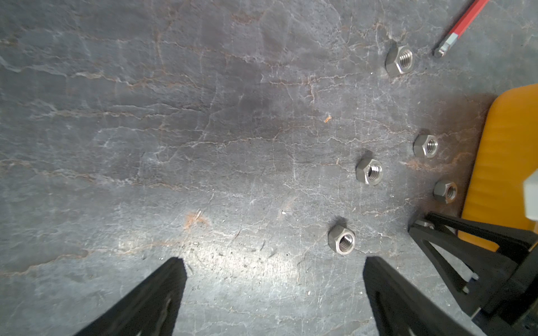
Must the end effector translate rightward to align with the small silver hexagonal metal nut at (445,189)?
Yes.
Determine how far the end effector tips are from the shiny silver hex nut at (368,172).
15.0 centimetres.
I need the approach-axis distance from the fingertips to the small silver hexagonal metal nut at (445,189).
12.6 centimetres.
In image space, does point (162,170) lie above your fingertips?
Yes.
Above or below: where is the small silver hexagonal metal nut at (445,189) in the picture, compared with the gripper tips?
Above.
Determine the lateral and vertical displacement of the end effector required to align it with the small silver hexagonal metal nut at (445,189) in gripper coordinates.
21.1 centimetres right and 4.1 centimetres down.
